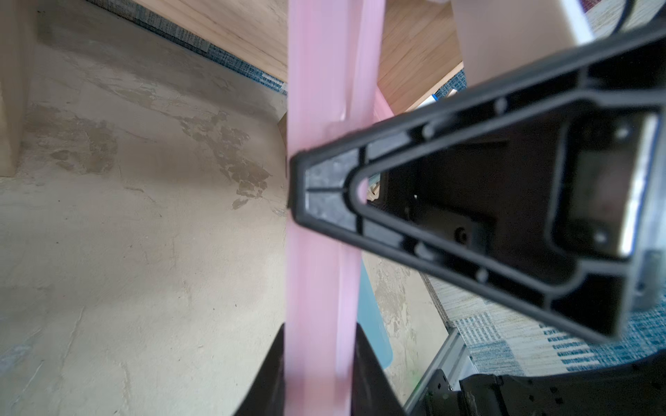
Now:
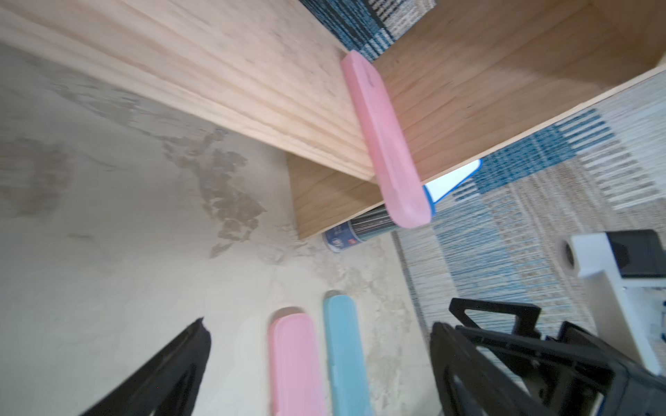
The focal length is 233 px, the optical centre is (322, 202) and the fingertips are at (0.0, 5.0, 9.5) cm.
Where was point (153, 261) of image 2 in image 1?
[191, 209]
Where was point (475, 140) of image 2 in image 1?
[431, 75]
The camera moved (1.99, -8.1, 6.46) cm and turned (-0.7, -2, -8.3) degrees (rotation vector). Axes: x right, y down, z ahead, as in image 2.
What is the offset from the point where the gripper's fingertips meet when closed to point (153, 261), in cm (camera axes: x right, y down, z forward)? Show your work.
Match in image 1: (191, 209)
Lens distortion: small
With the camera's turn undone = (191, 209) rotated by (0.7, 2, 8.3) degrees = (202, 188)
Shift in y = 188 − 261 = -73 px
Pixels from centre = 188 − 202 = -14 px
Depth = (focal length × move down − pixels from centre × move ahead) ÷ shift = (233 × (-8.1) − (-14) × 6.46) ÷ (-73) = (-1887.3 − (-90.44)) ÷ (-73) = -1796.86 ÷ (-73) = 24.6 cm
Right of the camera ≈ -17.8 cm
Down from the camera ≈ 6.0 cm
From the fingertips = (right, down, depth) − fingertips = (-17.8, 6.0, 24.6) − (0.0, 5.0, 9.5) = (-17.8, 1.0, 15.1) cm
If I closed now, would that point be between the fingertips? no
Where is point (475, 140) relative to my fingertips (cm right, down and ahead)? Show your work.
Match in image 1: (431, 75)
Lens distortion: small, but non-square pixels can throw off triangulation
Estimated depth ≈ 25.1 cm
Right of the camera ≈ 16.6 cm
Down from the camera ≈ -6.2 cm
From the fingertips = (right, down, depth) − fingertips = (16.6, -6.2, 25.1) − (0.0, 5.0, 9.5) = (16.6, -11.2, 15.6) cm
If I closed now, would that point be between the fingertips? no
